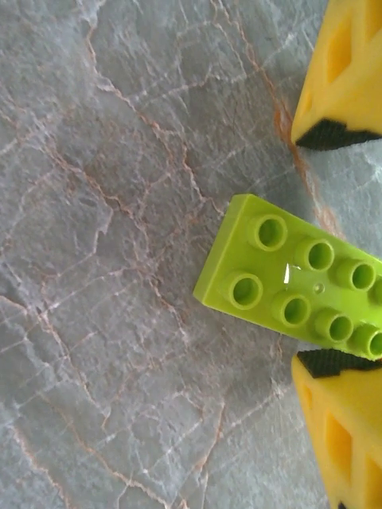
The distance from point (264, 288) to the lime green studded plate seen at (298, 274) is 0.011 m.
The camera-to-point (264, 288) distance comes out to 0.084 m.
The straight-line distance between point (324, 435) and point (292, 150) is 0.075 m.
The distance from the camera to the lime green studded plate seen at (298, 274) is 0.086 m.
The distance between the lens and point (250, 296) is 0.082 m.
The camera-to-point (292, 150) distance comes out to 0.092 m.
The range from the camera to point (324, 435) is 0.070 m.
